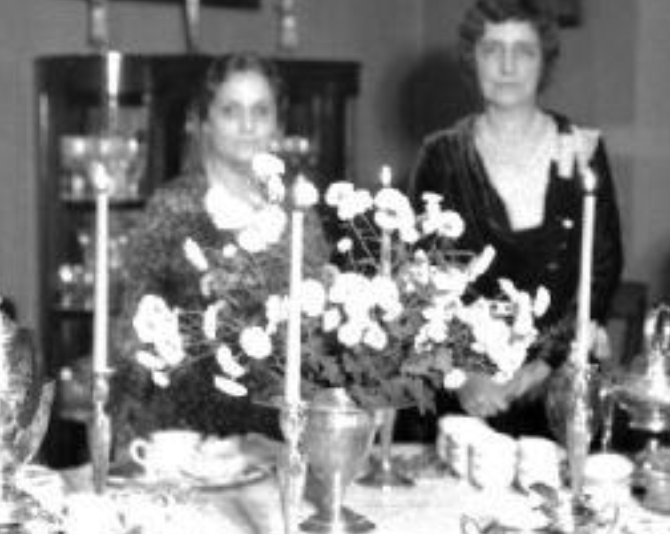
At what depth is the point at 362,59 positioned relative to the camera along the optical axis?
7.04 m

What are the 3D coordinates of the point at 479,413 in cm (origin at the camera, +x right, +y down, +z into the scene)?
(30, 30, 403)

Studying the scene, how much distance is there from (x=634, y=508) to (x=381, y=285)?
760 mm

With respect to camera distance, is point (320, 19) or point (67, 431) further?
point (320, 19)

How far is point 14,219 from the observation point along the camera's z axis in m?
6.13

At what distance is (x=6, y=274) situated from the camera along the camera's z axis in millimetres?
6110

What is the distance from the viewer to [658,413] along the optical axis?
3.51 meters

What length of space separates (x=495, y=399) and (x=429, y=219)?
875 mm

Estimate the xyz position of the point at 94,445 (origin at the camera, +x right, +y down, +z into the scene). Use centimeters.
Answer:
(-41, 31, 333)

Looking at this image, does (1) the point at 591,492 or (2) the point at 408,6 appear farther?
(2) the point at 408,6

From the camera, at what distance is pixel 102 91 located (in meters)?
5.92

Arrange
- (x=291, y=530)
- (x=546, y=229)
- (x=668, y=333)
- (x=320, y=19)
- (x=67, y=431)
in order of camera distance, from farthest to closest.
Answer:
(x=320, y=19)
(x=67, y=431)
(x=546, y=229)
(x=668, y=333)
(x=291, y=530)

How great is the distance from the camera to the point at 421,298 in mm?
3216

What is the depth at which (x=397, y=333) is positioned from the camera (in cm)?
319

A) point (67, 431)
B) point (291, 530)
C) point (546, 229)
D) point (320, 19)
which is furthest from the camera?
point (320, 19)

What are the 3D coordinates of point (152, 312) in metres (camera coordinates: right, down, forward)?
(-0.31, 0.08, 3.30)

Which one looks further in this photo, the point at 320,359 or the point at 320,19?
the point at 320,19

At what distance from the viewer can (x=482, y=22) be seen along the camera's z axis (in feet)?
15.3

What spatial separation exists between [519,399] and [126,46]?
7.99 feet

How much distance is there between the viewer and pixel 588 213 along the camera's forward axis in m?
2.99

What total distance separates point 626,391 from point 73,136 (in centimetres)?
288

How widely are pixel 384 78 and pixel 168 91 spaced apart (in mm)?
1301

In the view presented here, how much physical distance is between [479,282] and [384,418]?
1200 mm
